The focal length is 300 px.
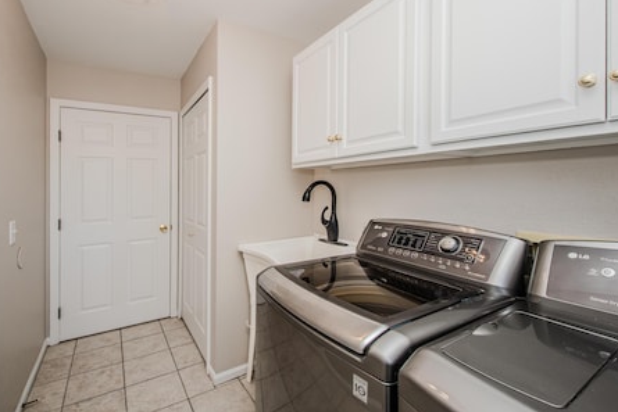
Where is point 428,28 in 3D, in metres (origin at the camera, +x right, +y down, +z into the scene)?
(0.45, -0.67, 1.05)

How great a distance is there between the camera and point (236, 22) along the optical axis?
6.31 feet

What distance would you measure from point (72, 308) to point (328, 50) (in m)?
2.98

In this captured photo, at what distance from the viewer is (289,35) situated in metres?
2.09

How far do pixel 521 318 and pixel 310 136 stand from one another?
4.27 feet

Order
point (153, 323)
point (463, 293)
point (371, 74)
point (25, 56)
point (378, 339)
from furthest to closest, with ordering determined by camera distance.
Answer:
1. point (153, 323)
2. point (25, 56)
3. point (371, 74)
4. point (463, 293)
5. point (378, 339)

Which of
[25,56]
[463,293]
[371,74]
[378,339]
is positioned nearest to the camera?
[378,339]

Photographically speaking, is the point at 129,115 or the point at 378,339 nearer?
the point at 378,339

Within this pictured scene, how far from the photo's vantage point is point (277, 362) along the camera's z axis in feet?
3.45

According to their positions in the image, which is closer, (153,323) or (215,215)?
(215,215)

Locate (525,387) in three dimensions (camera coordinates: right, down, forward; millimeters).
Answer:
(354, 292, 513)

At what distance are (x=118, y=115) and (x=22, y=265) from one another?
4.82ft

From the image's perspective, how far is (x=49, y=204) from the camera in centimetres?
256

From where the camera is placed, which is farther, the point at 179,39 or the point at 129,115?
the point at 129,115

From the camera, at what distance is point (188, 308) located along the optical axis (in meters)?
2.84

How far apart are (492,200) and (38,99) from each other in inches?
122

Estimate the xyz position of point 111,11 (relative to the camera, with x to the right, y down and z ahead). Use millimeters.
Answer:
(-1247, -1242, 1805)

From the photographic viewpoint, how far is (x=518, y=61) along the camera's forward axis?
82cm

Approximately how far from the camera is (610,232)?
937 mm

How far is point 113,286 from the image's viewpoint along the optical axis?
9.40ft

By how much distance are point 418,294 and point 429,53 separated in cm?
86

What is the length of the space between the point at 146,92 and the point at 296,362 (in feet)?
9.62

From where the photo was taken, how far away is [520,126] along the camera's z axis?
85 cm
